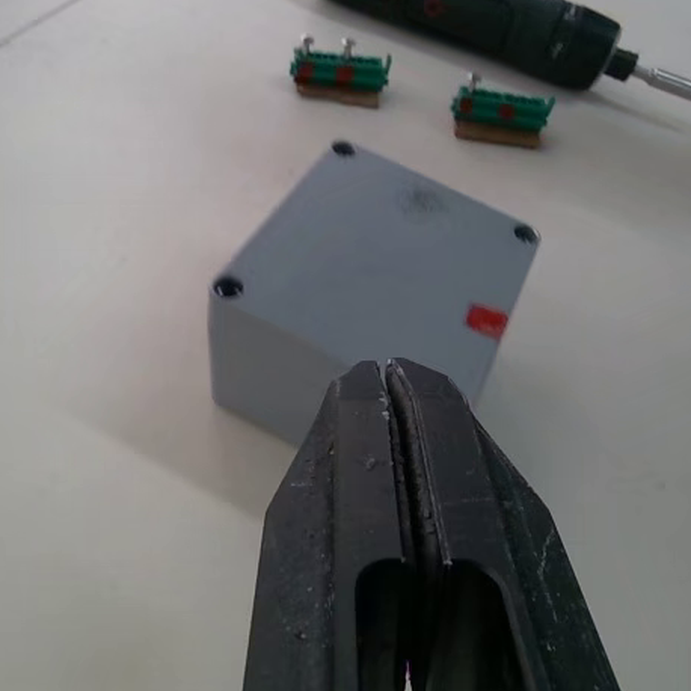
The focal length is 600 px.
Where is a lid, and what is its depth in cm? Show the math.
Pixel: (409, 245)
Endpoints: (270, 217), (503, 325)
Apparent span = √((503 − 270)² + (325 − 217)²) = 257 px
Actual span ≈ 7.0 cm
Depth = focal length × actual span / apparent span = 600 × 7.0 / 257 = 16.3 cm
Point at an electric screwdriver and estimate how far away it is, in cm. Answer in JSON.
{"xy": [479, 26], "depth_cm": 31.2}
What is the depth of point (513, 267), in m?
0.17
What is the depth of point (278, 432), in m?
0.19
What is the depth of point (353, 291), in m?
0.16
